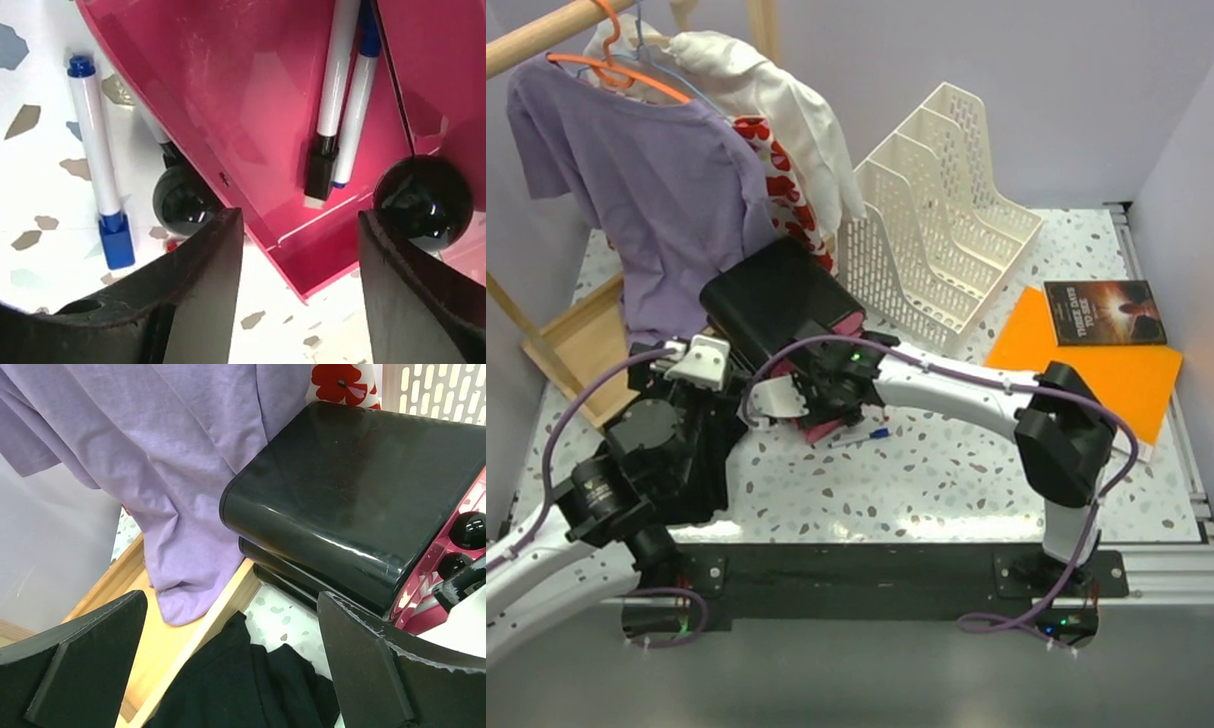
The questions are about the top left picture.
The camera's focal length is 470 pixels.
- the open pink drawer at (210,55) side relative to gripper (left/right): Left.
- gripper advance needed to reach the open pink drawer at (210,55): 62 mm.
